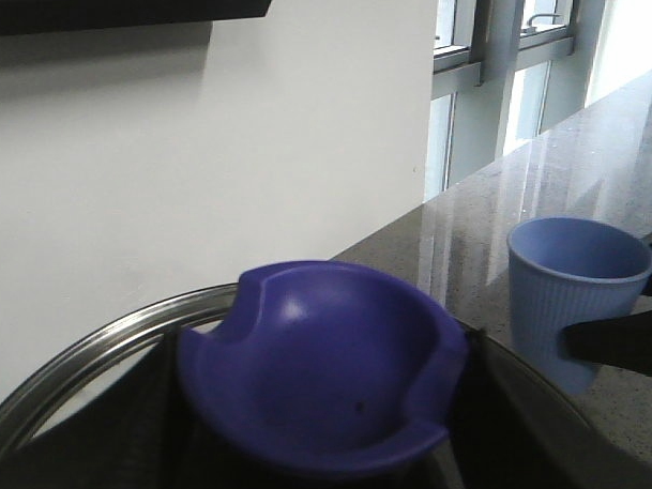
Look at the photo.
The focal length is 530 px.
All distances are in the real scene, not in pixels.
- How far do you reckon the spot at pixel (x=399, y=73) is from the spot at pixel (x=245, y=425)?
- 632 mm
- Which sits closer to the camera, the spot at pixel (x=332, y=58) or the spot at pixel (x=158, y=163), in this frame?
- the spot at pixel (x=158, y=163)
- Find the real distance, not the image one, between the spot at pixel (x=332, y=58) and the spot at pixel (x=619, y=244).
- 342 mm
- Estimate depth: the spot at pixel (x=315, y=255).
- 648 mm
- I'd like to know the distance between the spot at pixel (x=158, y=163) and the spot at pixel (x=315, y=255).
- 262 mm
